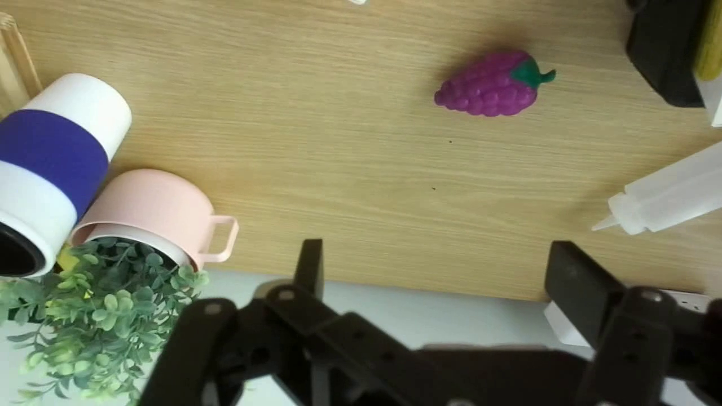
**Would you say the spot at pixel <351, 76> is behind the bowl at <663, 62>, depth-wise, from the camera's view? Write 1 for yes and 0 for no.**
1

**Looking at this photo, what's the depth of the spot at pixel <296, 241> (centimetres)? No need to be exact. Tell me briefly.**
The spot at pixel <296, 241> sits 53 centimetres from the camera.

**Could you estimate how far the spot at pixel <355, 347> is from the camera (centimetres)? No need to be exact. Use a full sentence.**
In this image, the depth of the spot at pixel <355, 347> is roughly 9 centimetres.

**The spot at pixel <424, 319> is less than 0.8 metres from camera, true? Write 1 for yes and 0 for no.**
1

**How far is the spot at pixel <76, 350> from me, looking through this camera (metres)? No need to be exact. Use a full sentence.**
From the viewpoint of this photo, the spot at pixel <76, 350> is 0.35 metres away.

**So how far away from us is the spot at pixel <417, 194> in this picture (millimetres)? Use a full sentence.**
The range from the camera to the spot at pixel <417, 194> is 443 millimetres.

